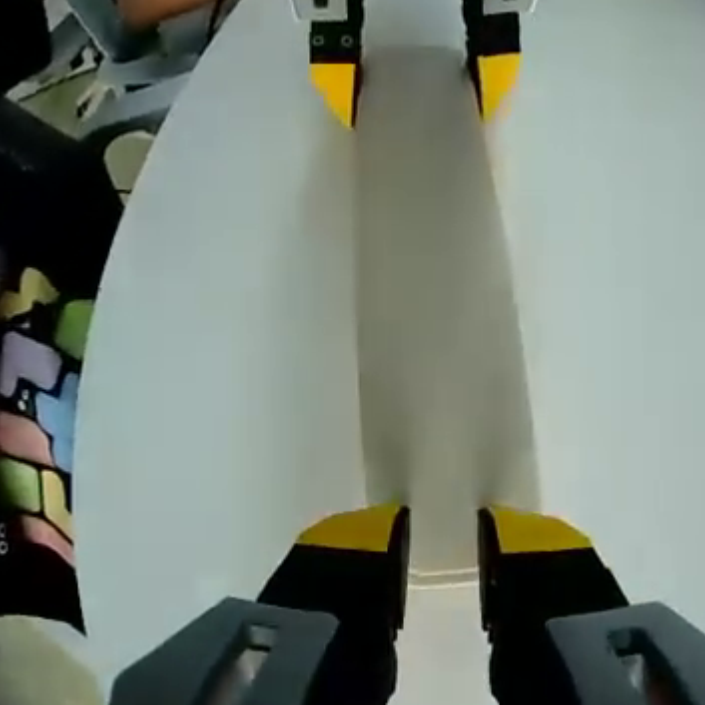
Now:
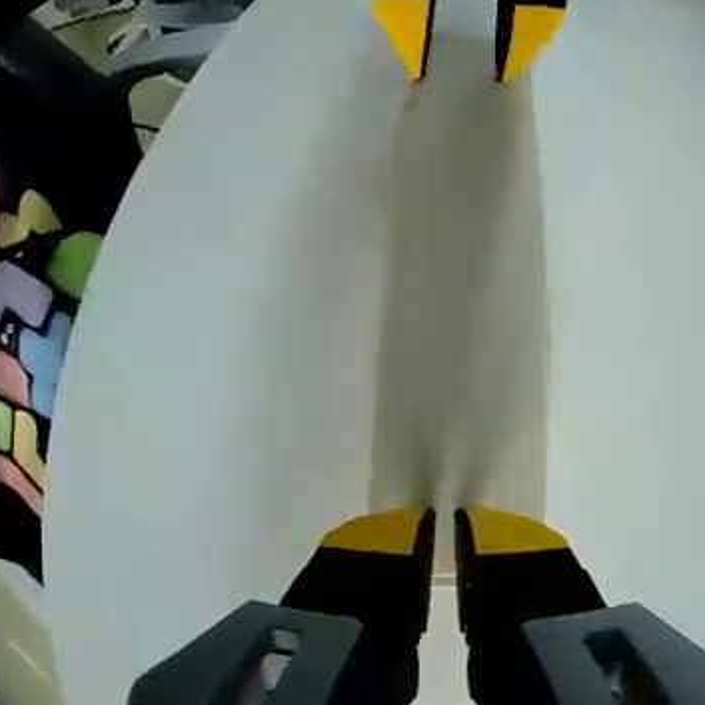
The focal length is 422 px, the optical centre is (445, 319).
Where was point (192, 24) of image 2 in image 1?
[154, 79]
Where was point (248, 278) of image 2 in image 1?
[232, 315]
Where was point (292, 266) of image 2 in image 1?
[271, 298]
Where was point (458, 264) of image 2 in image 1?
[416, 274]
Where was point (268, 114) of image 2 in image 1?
[233, 157]
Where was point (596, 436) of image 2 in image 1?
[582, 422]
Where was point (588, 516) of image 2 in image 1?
[585, 501]
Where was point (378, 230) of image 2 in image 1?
[346, 253]
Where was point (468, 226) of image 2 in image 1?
[422, 237]
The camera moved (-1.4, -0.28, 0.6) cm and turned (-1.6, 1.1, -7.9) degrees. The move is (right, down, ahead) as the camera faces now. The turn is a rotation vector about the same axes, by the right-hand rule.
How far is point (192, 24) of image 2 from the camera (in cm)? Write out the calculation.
Match in image 1: (154, 79)
Lens distortion: too large to triangulate
Depth ≈ 38.9 cm
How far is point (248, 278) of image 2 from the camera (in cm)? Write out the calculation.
Match in image 1: (232, 315)
Lens distortion: too large to triangulate
Depth ≈ 16.4 cm
